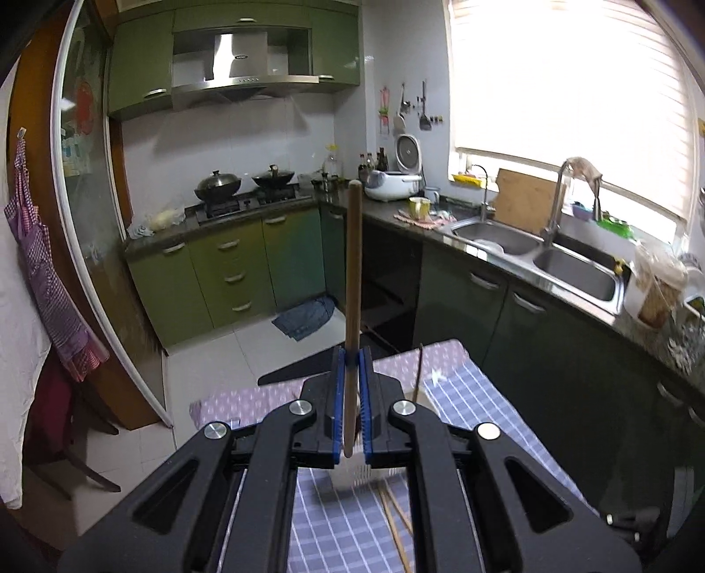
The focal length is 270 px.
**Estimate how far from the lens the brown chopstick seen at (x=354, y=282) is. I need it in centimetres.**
11.7

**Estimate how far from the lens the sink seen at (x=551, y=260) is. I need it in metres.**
0.900

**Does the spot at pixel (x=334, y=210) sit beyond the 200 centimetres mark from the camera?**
no

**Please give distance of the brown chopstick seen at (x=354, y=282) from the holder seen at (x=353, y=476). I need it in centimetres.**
32.0

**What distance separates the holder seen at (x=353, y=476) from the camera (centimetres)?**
30.6

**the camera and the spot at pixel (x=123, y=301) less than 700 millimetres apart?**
no

